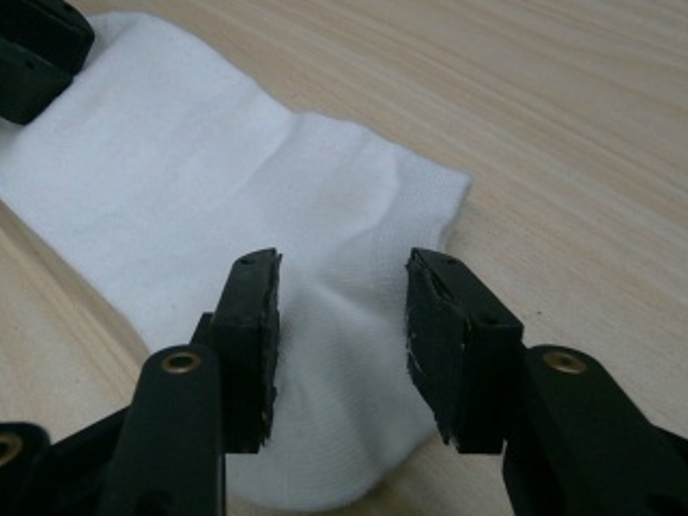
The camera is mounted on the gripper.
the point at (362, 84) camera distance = 16.4 cm
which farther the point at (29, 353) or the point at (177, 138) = the point at (177, 138)
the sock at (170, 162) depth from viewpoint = 13.8 cm
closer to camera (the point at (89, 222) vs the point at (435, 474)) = the point at (435, 474)
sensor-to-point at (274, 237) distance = 11.6 cm
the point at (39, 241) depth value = 13.5 cm
